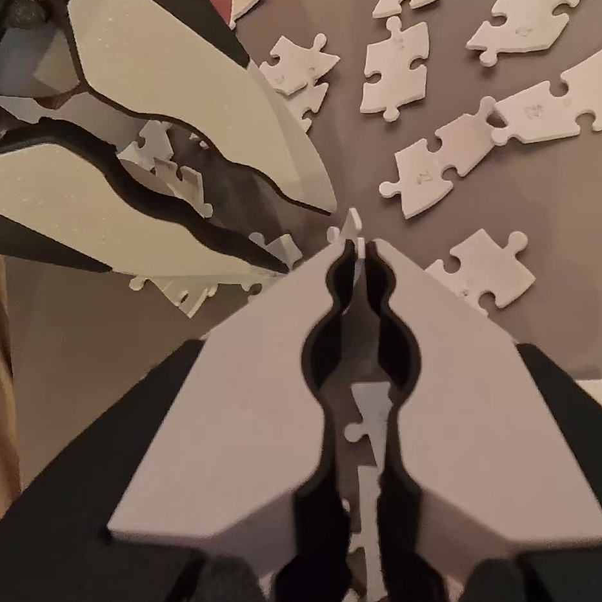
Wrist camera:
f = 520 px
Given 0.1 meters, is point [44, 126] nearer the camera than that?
No.
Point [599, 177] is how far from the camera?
Roughly 14.1 centimeters.
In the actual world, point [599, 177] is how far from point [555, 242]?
Roughly 2.2 centimeters.
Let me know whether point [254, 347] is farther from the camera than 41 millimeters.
Yes.
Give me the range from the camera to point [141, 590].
Roughly 6.1 centimeters.
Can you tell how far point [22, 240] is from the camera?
Roughly 15.5 centimeters.
